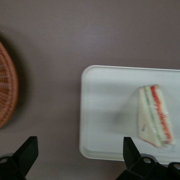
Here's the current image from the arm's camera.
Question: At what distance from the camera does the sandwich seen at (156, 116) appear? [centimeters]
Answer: The sandwich seen at (156, 116) has a depth from the camera of 32 centimeters.

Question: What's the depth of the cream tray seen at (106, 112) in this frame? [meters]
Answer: The cream tray seen at (106, 112) appears at a camera distance of 0.40 meters.

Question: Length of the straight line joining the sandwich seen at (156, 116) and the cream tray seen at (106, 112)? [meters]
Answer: The direct distance between the sandwich seen at (156, 116) and the cream tray seen at (106, 112) works out to 0.13 meters.

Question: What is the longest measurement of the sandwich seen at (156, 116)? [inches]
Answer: The length of the sandwich seen at (156, 116) is about 6 inches.

